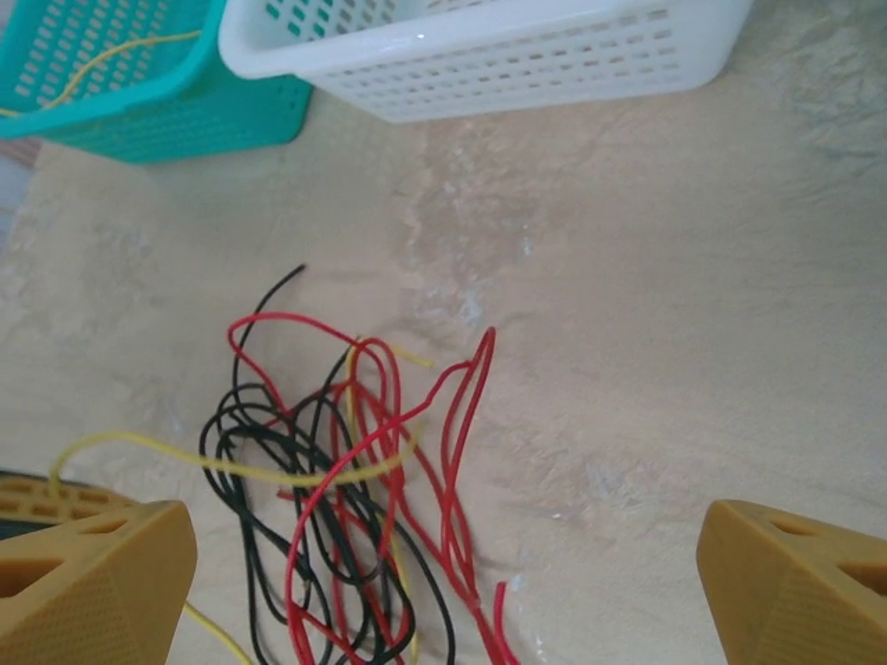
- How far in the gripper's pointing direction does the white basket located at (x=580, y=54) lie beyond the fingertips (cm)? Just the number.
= 18.7
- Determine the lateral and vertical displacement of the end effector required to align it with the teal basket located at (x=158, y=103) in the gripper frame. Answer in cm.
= left: 16.3 and up: 4.9
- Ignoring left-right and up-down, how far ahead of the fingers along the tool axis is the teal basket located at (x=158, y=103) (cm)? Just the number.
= 25.9
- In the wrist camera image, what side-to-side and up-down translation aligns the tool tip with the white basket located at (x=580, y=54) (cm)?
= right: 5.6 and up: 7.3
